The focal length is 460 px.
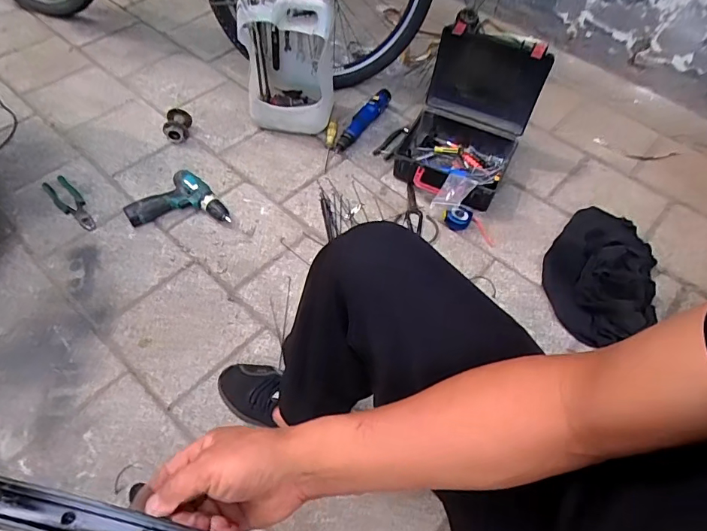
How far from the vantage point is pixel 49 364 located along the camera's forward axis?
35.74 inches

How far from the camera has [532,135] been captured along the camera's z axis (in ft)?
4.32

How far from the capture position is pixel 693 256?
44.28 inches

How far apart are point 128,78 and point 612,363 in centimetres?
148.8

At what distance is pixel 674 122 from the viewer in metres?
1.41

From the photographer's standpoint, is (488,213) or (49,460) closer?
(49,460)

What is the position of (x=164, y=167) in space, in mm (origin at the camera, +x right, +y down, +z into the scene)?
(-487, -254, 1201)

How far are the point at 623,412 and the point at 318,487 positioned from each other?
0.803 ft

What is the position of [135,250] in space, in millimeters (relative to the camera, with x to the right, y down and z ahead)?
(-500, -34, 1067)

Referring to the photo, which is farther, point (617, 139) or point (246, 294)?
point (617, 139)

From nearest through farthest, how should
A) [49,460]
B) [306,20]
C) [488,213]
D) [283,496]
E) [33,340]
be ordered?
[283,496] < [49,460] < [33,340] < [306,20] < [488,213]

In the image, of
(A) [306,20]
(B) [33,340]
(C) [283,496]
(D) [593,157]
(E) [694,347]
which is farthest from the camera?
(D) [593,157]

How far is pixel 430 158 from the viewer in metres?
1.27

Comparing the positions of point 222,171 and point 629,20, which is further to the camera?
point 629,20

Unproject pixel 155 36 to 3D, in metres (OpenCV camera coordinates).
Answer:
(-0.628, -0.727, 1.477)

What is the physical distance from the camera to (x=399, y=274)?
0.51 m

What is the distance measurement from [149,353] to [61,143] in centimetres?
68.2

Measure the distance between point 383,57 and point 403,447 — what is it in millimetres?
1304

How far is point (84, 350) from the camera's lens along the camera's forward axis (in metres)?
0.93

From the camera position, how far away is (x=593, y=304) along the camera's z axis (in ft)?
3.27

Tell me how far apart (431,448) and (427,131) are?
1.05 meters

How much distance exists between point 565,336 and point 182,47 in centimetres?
135.5

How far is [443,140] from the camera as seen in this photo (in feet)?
4.31
